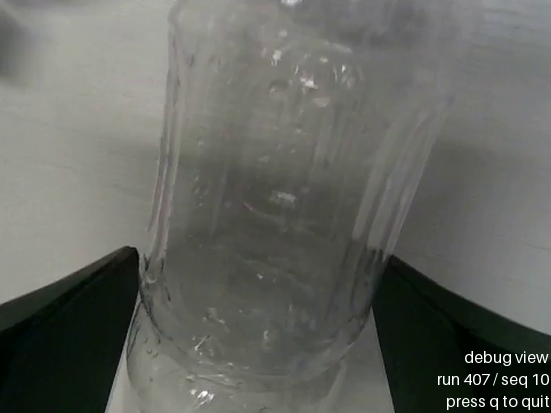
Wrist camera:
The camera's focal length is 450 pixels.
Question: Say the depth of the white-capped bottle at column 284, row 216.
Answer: 145 millimetres

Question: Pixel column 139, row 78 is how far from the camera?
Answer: 139 millimetres

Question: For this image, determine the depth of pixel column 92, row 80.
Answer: 142 millimetres

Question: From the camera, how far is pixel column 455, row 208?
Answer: 139 millimetres

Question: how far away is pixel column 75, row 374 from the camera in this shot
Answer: 103 millimetres

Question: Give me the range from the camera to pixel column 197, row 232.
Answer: 152 millimetres

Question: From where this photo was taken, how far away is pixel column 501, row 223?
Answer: 138 millimetres

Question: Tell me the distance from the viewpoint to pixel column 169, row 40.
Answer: 133 millimetres

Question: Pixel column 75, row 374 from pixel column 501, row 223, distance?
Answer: 127 millimetres

